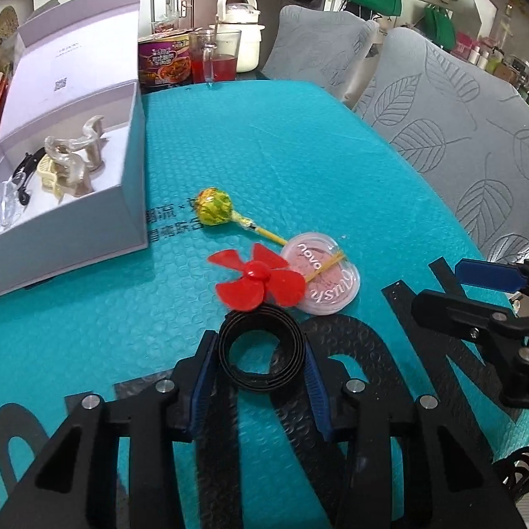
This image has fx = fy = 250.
The span of the black coiled strap roll @ (268, 317) from edge to edge is 4 cm.
The red propeller is at a depth of 13 cm.
The z-distance from the camera to the white box @ (55, 237) is 12 cm.
